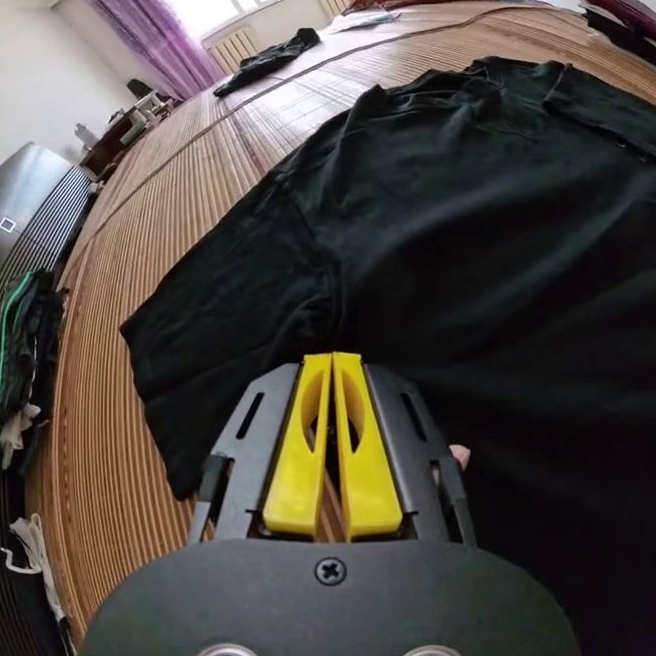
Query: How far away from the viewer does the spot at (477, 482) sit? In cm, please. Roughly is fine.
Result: 15 cm or so.
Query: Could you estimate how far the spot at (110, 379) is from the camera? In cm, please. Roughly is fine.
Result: I'd say 37 cm.
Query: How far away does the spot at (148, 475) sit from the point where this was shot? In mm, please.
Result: Somewhere near 259 mm.
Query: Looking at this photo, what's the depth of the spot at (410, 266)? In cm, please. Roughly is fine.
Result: The spot at (410, 266) sits about 23 cm away.
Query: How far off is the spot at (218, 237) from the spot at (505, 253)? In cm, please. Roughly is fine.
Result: That's roughly 34 cm.
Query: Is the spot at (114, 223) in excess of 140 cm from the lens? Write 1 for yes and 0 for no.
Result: 0
